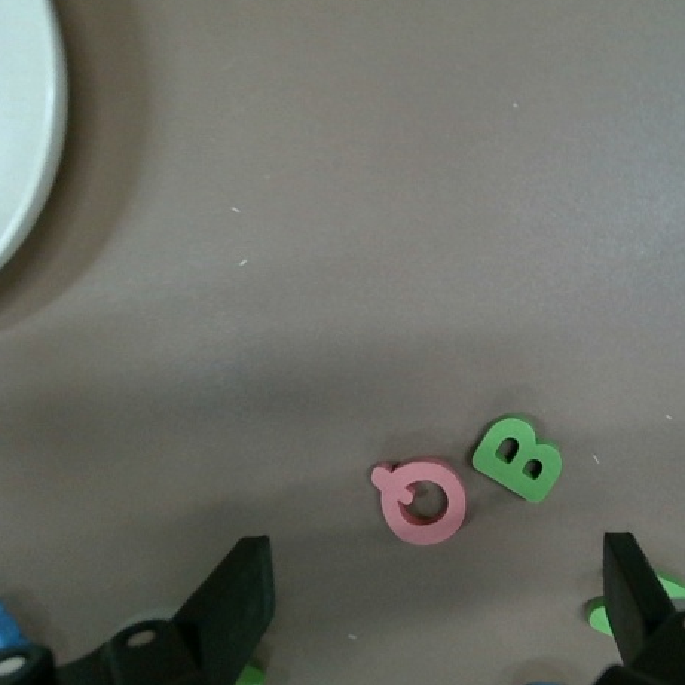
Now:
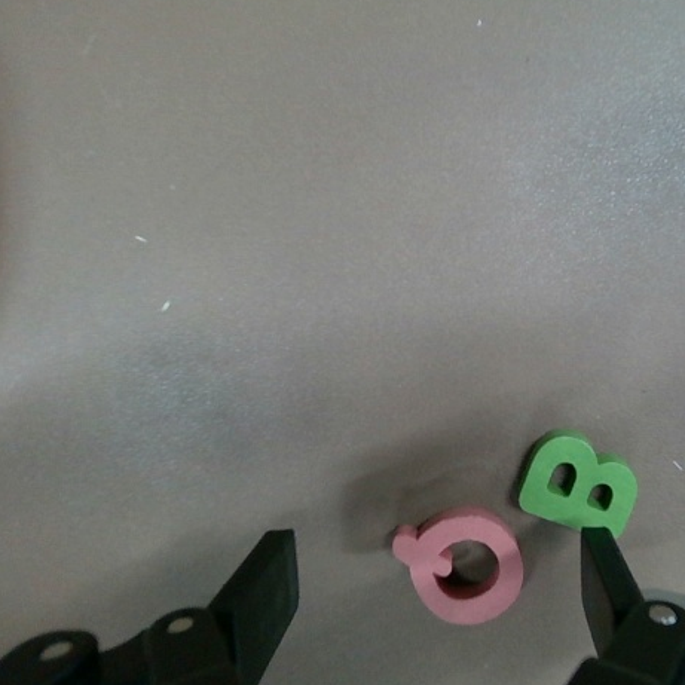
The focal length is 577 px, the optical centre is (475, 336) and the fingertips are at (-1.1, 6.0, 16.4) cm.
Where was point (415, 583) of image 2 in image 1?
[383, 505]
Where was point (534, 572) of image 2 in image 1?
[473, 514]
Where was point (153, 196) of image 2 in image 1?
[252, 181]
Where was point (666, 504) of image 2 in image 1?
[581, 486]
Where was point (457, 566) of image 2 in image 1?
[416, 498]
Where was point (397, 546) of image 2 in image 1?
[375, 475]
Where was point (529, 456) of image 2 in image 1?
[486, 428]
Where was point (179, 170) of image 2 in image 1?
[275, 165]
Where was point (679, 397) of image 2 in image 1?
[607, 408]
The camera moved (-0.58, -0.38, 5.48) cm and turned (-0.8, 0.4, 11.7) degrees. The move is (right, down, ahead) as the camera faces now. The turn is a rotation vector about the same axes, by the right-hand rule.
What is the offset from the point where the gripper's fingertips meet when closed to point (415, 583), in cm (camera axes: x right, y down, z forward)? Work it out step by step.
In image 1: (383, 505)
Lens distortion: small
With the camera's turn undone = (383, 505) rotated by (0.8, -0.4, -11.7) degrees = (415, 512)
Shift in y = 512 - 583 = -71 px
Pixels from centre = 512 - 336 = 176 px
Depth = (focal length * move down - pixels from centre * move ahead) / shift = (577 * (-0.38) - 176 * 5.48) / (-71) = (-219.26 - 964.48) / (-71) = -1183.74 / (-71) = 16.7 cm
Right of the camera = (x - centre x) * depth / focal length = (415 - 475) * 16.7 / 577 = -1.7 cm
Down from the camera = (y - centre y) * depth / focal length = (583 - 336) * 16.7 / 577 = 7.1 cm
Offset = (right, down, depth) - fingertips = (-1.7, 7.1, 16.7) - (-1.1, 6.0, 16.4) = (-0.6, 1.1, 0.3) cm
Would the fingertips close on that exact spot? maybe
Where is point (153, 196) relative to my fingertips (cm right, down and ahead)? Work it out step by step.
In image 1: (252, 181)
Lens distortion: small
With the camera's turn undone = (252, 181) rotated by (0.8, -0.4, -11.7) degrees = (219, 221)
Shift in x = 219 - 153 = 66 px
Pixels from centre = 219 - 475 = -256 px
Depth = (focal length * move right - pixels from centre * move ahead) / shift = (577 * (-0.58) - (-256) * 5.48) / 66 = (-334.66 - (-1402.88)) / 66 = 1068.22 / 66 = 16.2 cm
Right of the camera = (x - centre x) * depth / focal length = (153 - 475) * 16.2 / 577 = -9.0 cm
Down from the camera = (y - centre y) * depth / focal length = (196 - 336) * 16.2 / 577 = -3.9 cm
Offset = (right, down, depth) - fingertips = (-9.0, -3.9, 16.2) - (-1.1, 6.0, 16.4) = (-7.9, -9.9, -0.2) cm
Would the fingertips close on that exact spot? no
